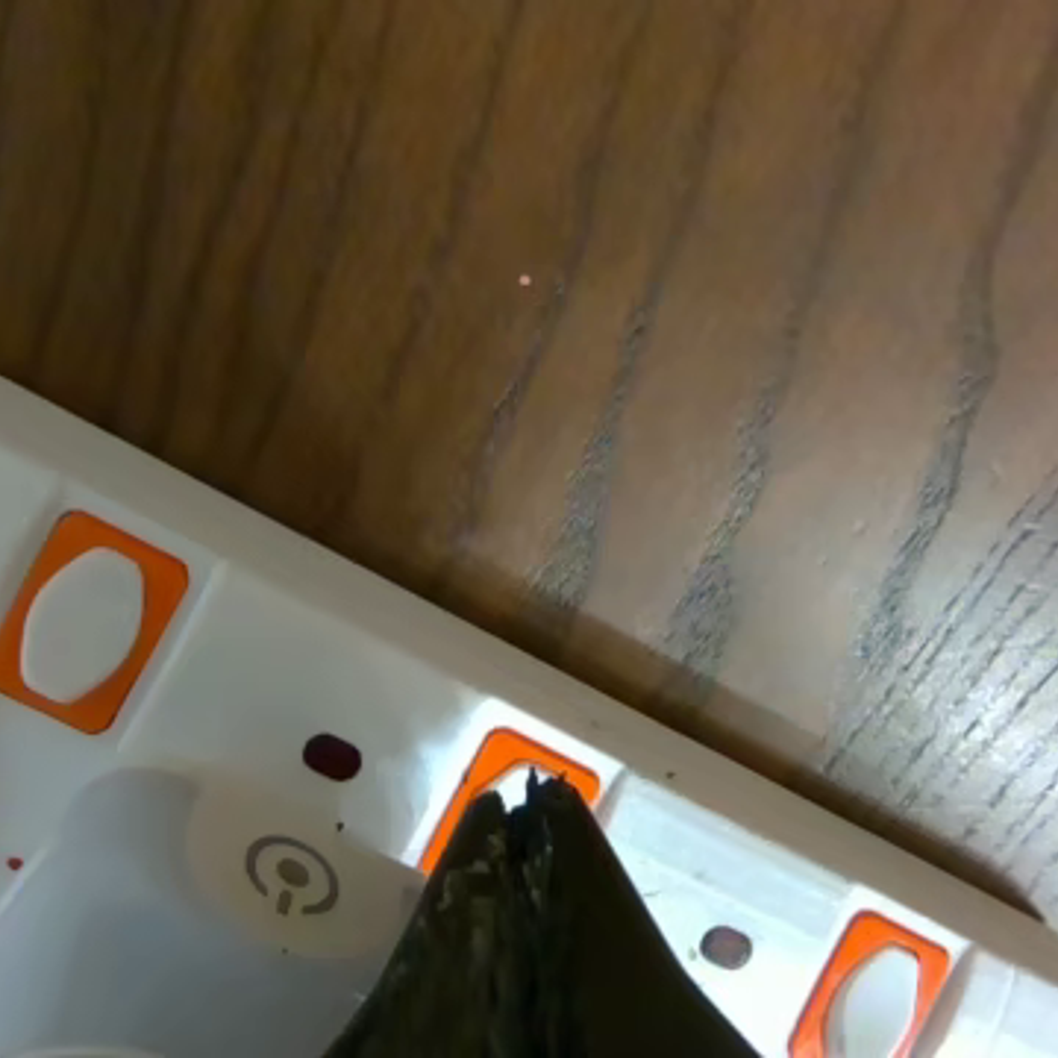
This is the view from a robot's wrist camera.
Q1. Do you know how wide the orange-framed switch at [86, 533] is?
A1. 0.6 inches.

